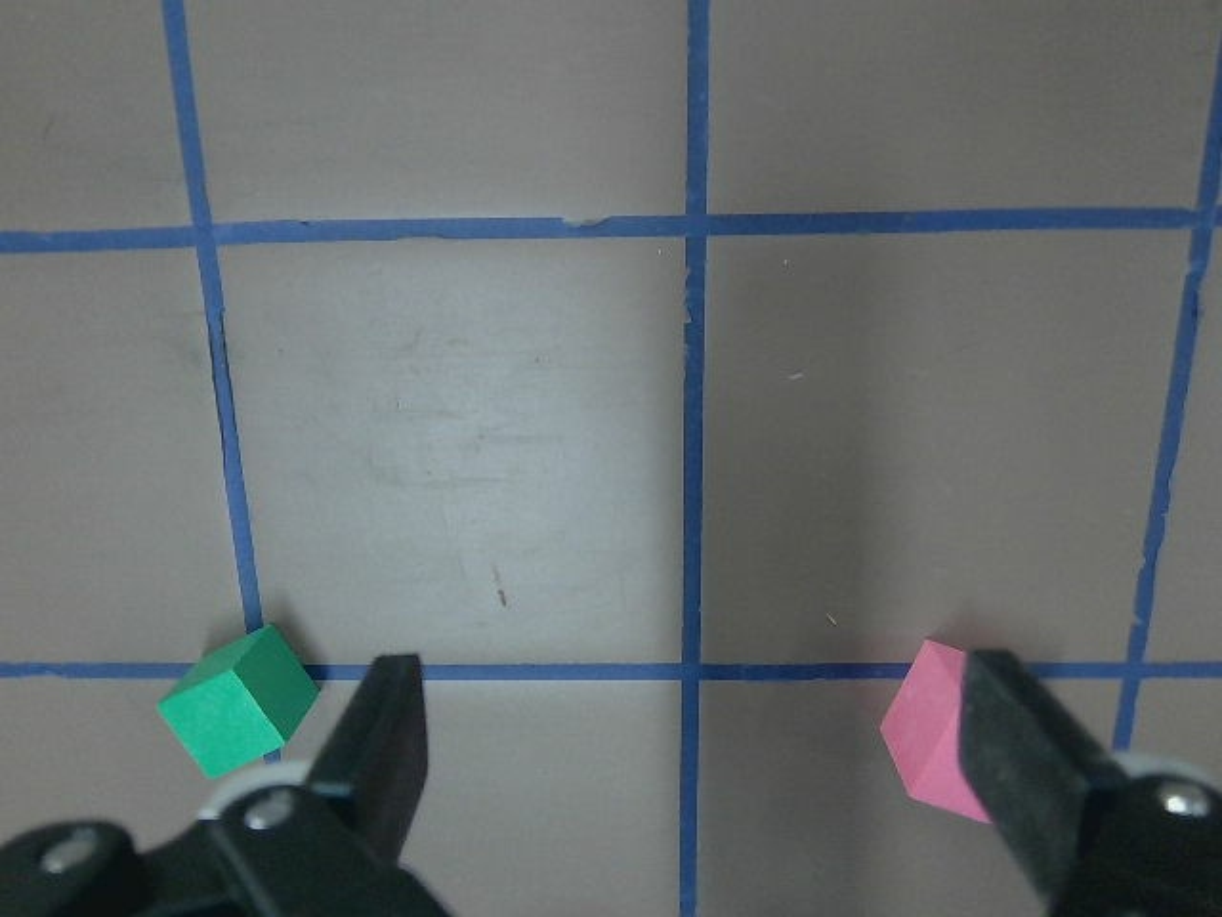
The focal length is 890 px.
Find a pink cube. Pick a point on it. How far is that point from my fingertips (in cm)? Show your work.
Where the fingertips would meet: at (690, 672), depth ~ 15.9 cm
Pink cube: at (923, 717), depth ~ 44.9 cm
Ahead = object depth - fingertip depth = 44.9 - 15.9 = 29.0 cm
Right of the fingertips ~ 13.8 cm
Down from the fingertips ~ 9.3 cm
Straight-line distance = sqrt(ahead**2 + right**2 + down**2) = sqrt(29.0**2 + 13.8**2 + 9.3**2) = 33.4 cm
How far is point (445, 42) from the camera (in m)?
0.41
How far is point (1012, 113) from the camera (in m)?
0.41
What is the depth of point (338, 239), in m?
0.43
